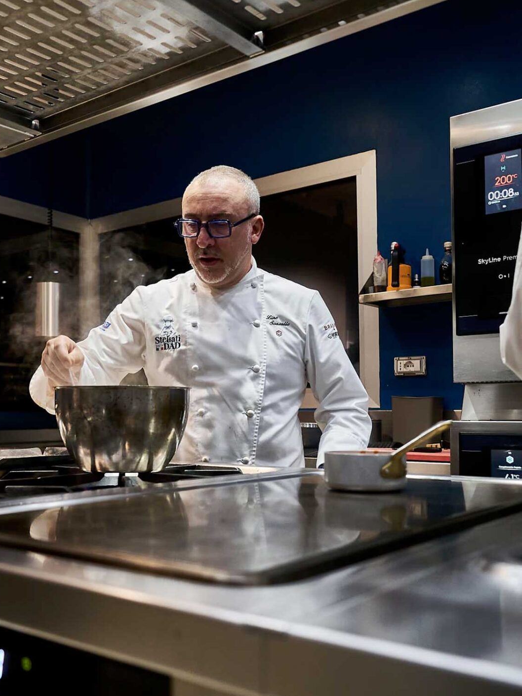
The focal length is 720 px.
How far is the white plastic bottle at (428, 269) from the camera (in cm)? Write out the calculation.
Edge pixels: (426, 248), (428, 286)
Actual size ≈ 17.6 cm
Size in pixels = √((428 − 426)² + (286 − 248)²) = 38 px
Depth = focal length × actual size ÷ size in pixels = 720 × 17.6 ÷ 38 = 333.5 cm
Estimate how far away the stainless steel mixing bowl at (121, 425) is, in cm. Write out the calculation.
Edge pixels: (56, 421), (187, 421)
Actual size ≈ 18.7 cm
Size in pixels = 187 − 56 = 131 px
Depth = focal length × actual size ÷ size in pixels = 720 × 18.7 ÷ 131 = 102.8 cm
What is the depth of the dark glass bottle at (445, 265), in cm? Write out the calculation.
Edge pixels: (446, 241), (445, 284)
Actual size ≈ 19.6 cm
Size in pixels = √((446 − 445)² + (284 − 241)²) = 43 px
Depth = focal length × actual size ÷ size in pixels = 720 × 19.6 ÷ 43 = 328.2 cm
